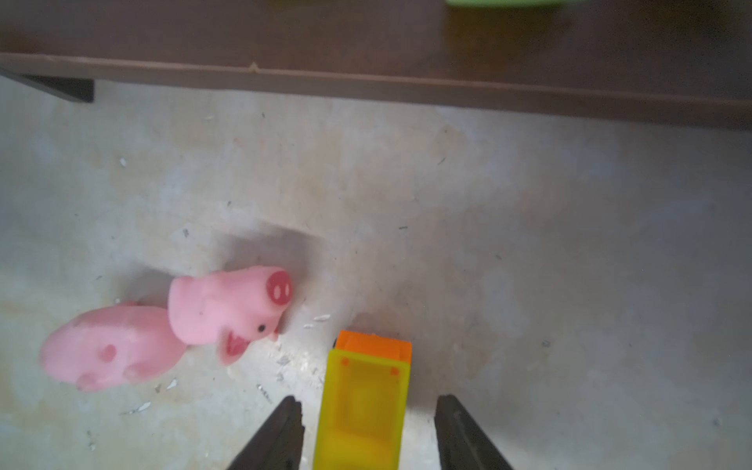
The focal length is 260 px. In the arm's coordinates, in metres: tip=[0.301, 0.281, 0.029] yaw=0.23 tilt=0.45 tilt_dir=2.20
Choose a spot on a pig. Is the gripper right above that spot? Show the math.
Pig: pixel (225, 307)
Where the gripper would land: (385, 396)
Gap right in the image ≈ -0.053 m
Gap up in the image ≈ 0.031 m
Image right, in the arm's axes = (cos(yaw), sin(yaw)) = (cos(0.23), sin(0.23)) = (0.974, 0.228)
Image up, in the arm's axes = (-sin(yaw), cos(yaw)) = (-0.228, 0.974)
Move = gap right × image right + gap up × image up = -0.053 × (0.974, 0.228) + 0.031 × (-0.228, 0.974) = (-0.059, 0.018) m
Goal = tip + move = (0.301, 0.281) + (-0.059, 0.018) = (0.242, 0.299) m
Length of the move = √((-0.059)² + 0.018²) = 0.062 m
Lined up (within 0.02 m)? 0.062 ≥ 0.02, so no
